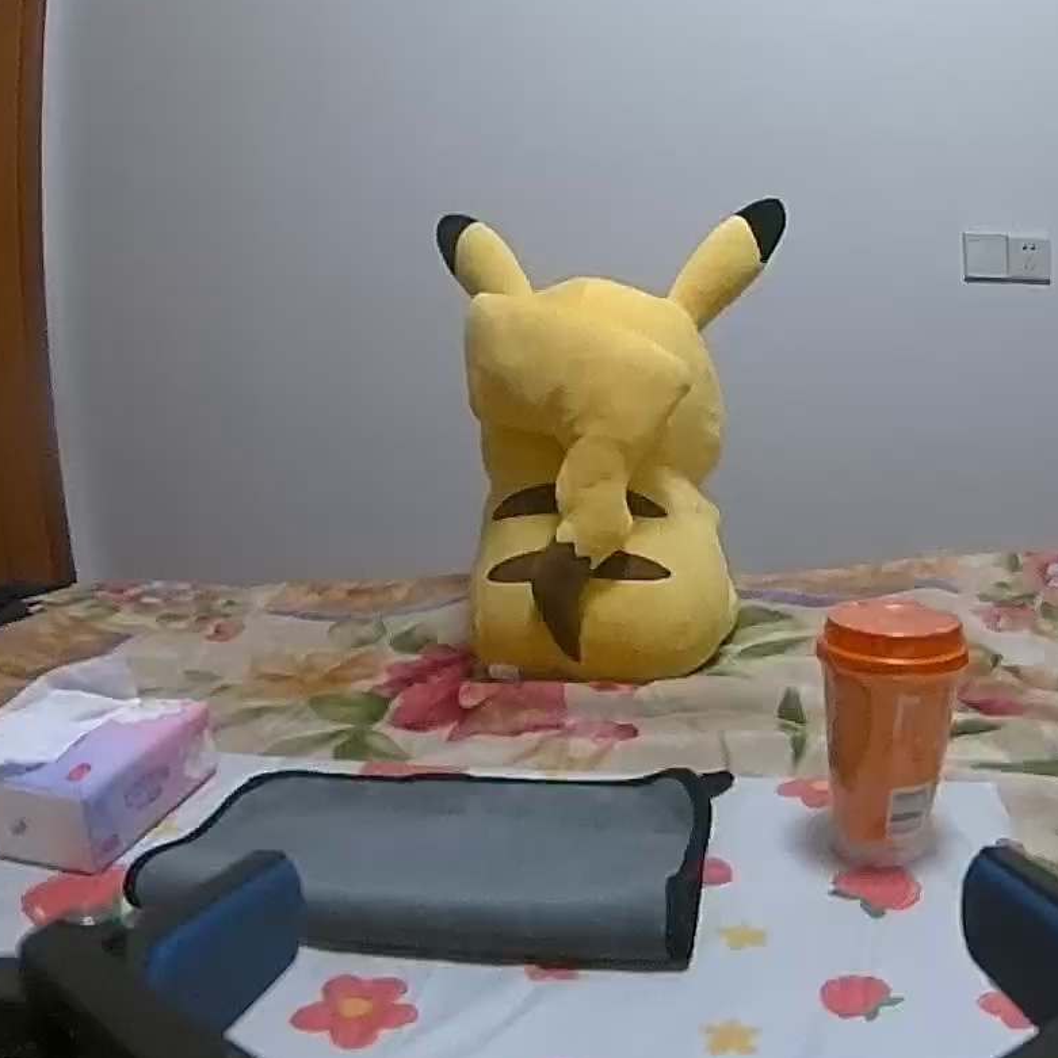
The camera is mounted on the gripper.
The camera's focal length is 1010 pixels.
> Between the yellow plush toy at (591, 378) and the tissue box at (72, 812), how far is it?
517 millimeters
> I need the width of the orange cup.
66 millimeters
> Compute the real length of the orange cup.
146 millimeters
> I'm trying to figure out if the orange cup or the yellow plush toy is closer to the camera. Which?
The orange cup
